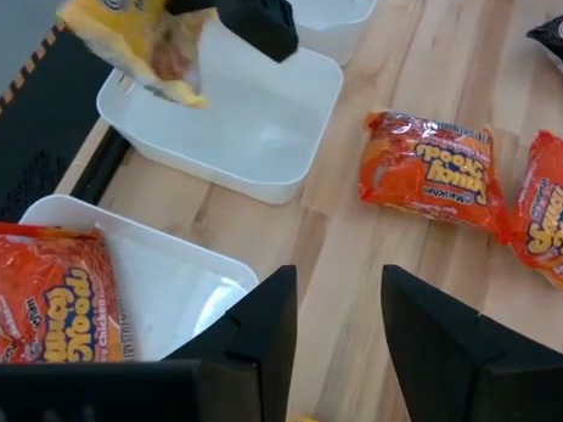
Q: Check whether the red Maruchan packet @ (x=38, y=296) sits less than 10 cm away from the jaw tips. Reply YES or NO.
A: NO.
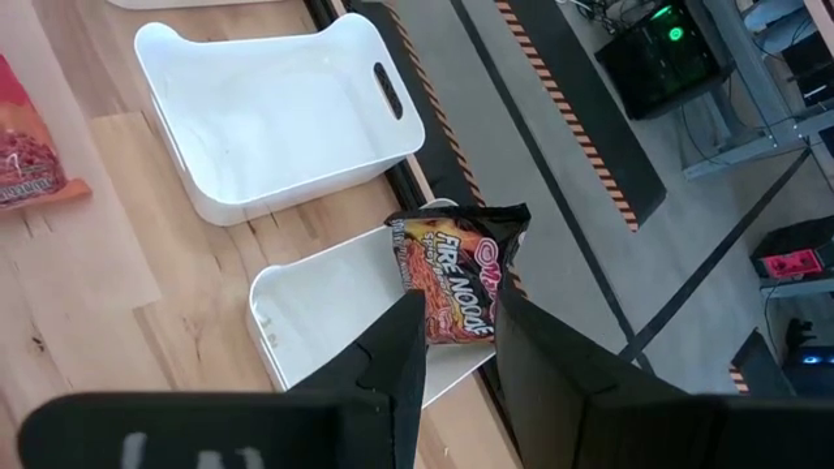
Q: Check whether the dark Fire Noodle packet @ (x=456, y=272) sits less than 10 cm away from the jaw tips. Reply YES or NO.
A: NO.
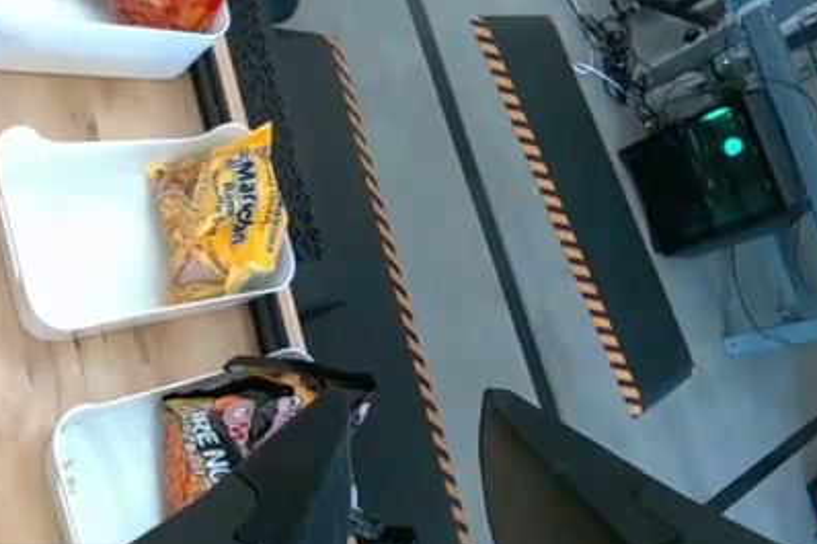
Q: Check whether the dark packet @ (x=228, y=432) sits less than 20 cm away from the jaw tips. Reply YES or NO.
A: NO.
